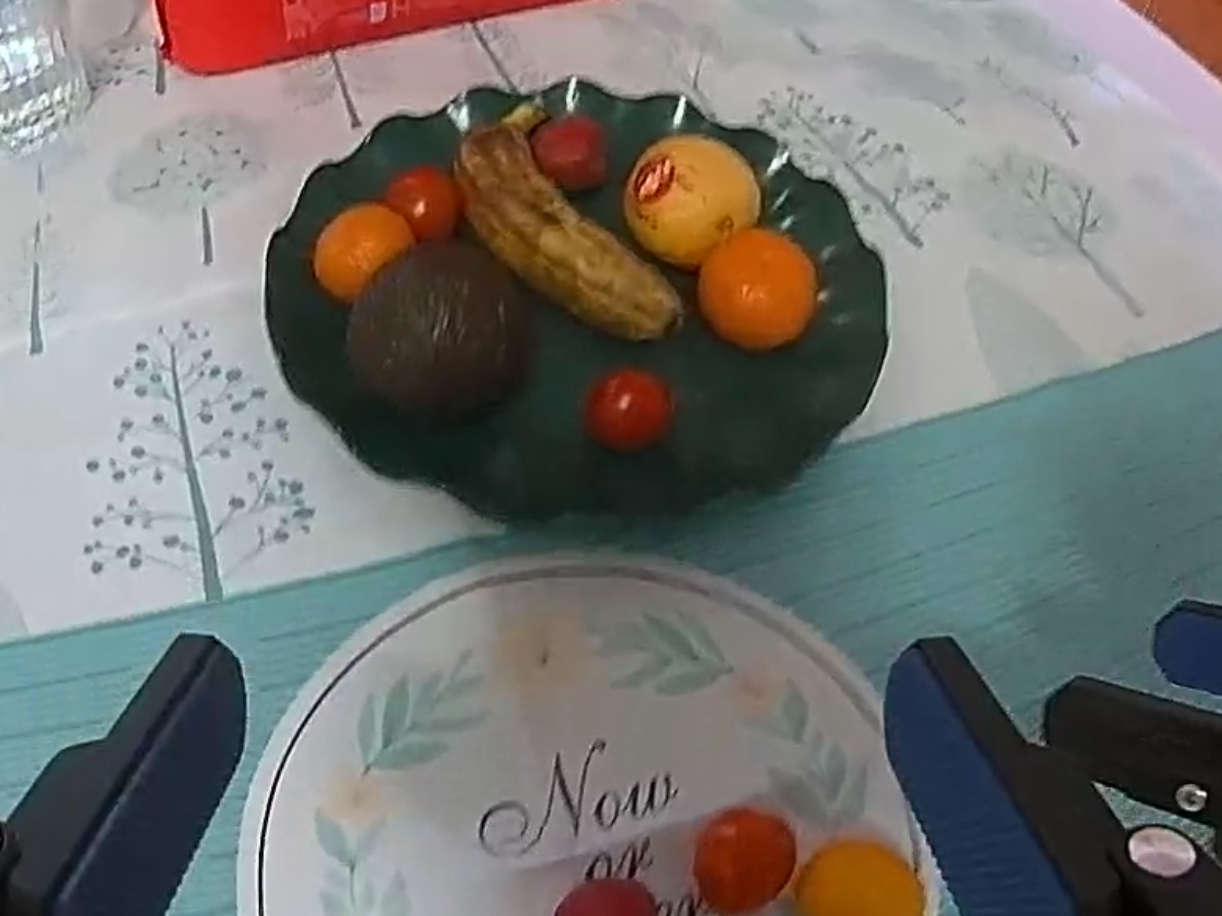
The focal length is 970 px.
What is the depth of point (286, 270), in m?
0.362
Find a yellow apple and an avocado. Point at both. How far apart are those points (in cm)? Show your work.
Yellow apple: pixel (691, 196), depth ≈ 36.0 cm
Avocado: pixel (438, 323), depth ≈ 30.6 cm
Difference in the image plane ≈ 10.4 cm
Depth difference = 36.0 - 30.6 = 5.4 cm
Distance = sqrt(difference in the image plane^2 + depth difference^2) = sqrt(10.4^2 + 5.4^2) = 11.7 cm
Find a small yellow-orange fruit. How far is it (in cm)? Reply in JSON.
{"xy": [855, 890], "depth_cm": 22.2}
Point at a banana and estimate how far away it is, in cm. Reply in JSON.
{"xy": [559, 251], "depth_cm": 35.4}
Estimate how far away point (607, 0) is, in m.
0.557
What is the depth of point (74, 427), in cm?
34.1
